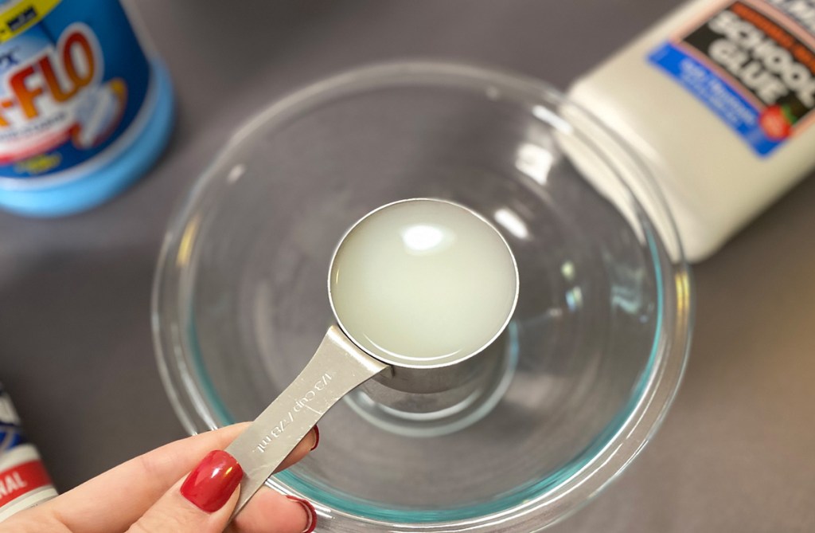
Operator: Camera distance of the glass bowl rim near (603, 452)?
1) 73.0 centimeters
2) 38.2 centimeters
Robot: 2)
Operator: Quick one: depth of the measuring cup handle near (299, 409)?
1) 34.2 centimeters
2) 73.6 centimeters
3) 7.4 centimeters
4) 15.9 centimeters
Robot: 1)
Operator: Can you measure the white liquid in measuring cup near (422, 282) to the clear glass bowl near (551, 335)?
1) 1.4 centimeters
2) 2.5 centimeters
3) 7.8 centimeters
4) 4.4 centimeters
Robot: 3)
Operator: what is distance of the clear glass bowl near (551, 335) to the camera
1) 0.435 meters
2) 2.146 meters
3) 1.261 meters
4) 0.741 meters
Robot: 1)
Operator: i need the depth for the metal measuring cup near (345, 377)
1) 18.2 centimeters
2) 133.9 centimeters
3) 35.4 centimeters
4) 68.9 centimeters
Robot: 3)
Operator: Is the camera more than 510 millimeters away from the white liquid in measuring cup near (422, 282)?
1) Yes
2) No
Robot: 2)
